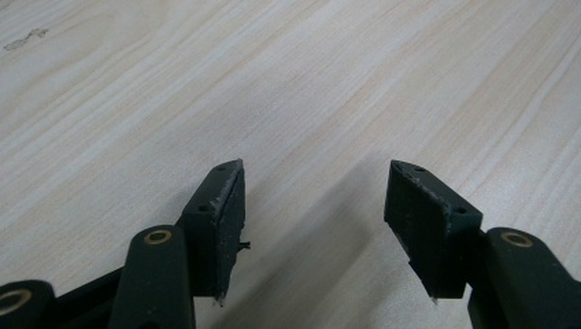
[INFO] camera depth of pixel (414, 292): 0.115 meters
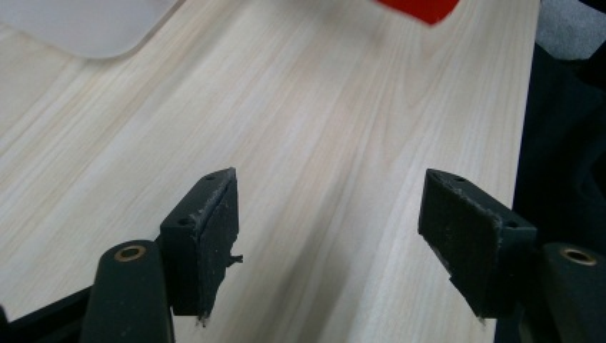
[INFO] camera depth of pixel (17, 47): 0.149 meters
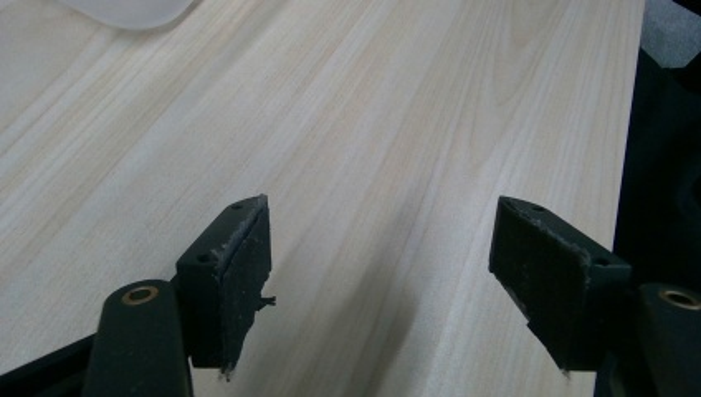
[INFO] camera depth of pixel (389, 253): 0.137 meters
